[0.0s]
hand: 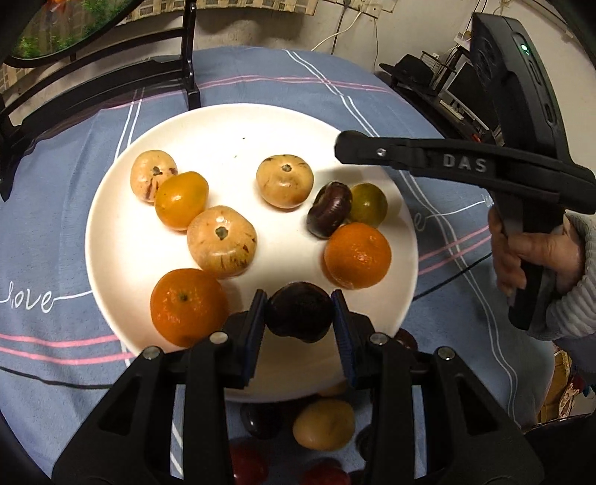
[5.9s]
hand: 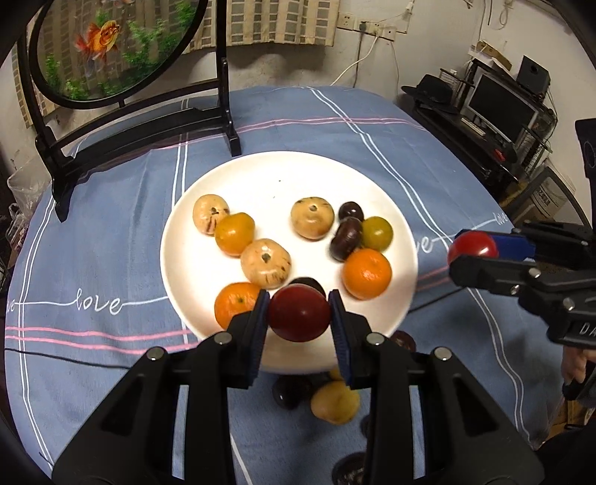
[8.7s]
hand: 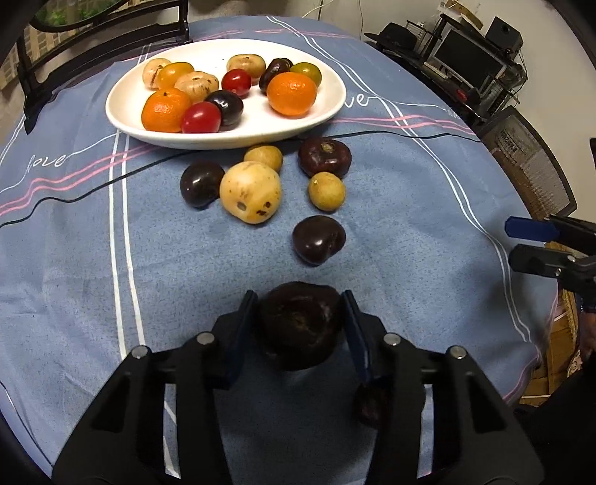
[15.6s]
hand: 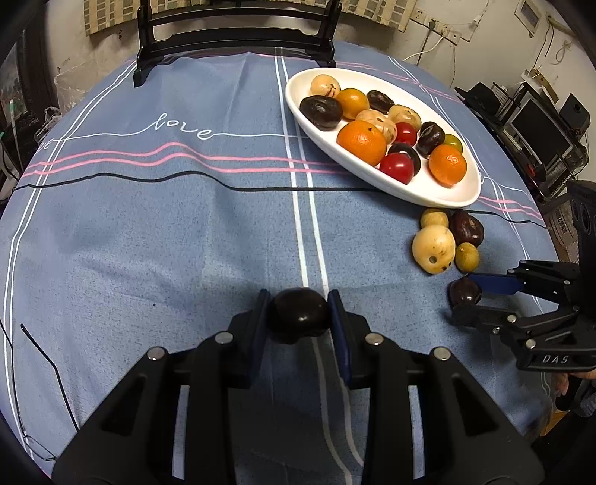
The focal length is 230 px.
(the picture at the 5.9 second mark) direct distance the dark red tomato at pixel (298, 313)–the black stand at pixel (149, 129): 37.8 centimetres.
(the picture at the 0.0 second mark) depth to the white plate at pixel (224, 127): 20.4 centimetres.
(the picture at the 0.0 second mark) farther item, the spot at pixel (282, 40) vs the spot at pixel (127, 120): The spot at pixel (282, 40).
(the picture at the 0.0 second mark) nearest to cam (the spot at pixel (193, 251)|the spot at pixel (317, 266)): The spot at pixel (193, 251).
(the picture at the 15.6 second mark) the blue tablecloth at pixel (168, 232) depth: 13.7 centimetres.
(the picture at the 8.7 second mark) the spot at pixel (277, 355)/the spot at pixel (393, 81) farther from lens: The spot at pixel (393, 81).
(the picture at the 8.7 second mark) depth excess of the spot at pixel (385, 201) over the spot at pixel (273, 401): 7.8 centimetres.
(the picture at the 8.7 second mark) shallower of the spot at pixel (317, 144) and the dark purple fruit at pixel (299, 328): The dark purple fruit at pixel (299, 328).
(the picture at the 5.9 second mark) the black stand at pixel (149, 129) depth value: 29.2 centimetres.
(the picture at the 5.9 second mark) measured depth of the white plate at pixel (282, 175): 28.9 centimetres.
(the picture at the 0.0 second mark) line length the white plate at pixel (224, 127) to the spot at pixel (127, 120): 15.7 centimetres.
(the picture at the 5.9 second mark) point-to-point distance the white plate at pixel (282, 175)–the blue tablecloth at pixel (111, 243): 24.2 centimetres.
